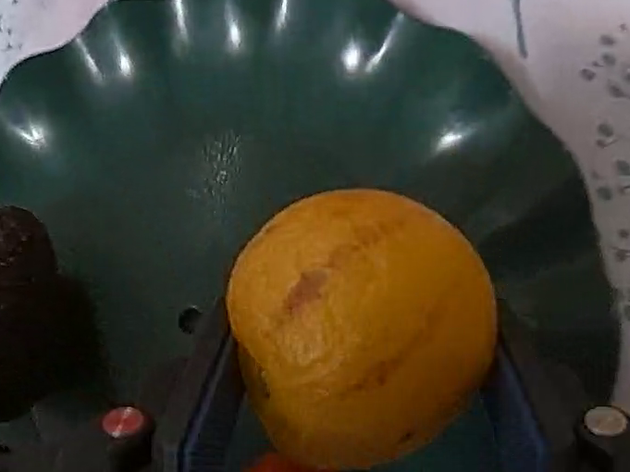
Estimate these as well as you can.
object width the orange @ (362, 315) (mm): 47
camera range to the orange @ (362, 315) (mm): 88
